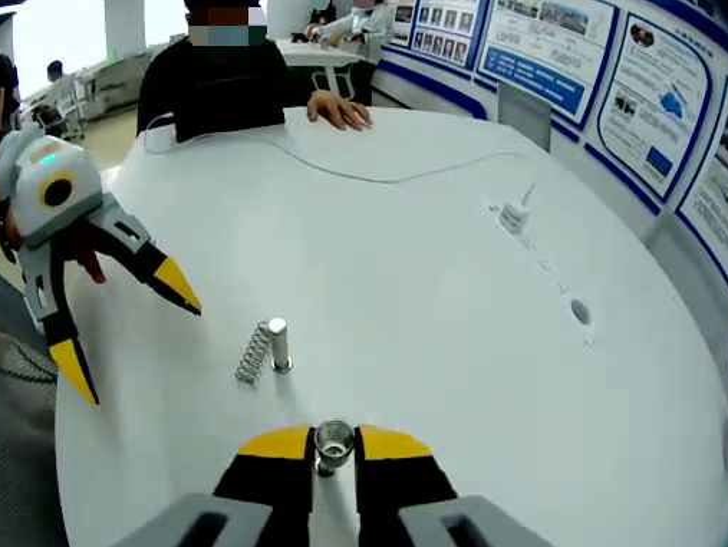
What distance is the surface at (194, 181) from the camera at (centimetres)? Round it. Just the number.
38
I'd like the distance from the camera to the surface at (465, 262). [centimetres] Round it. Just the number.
35
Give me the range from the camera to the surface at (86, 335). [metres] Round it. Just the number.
0.19
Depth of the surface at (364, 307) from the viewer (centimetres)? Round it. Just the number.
28
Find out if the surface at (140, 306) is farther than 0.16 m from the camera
yes
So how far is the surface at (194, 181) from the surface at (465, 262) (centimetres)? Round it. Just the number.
39
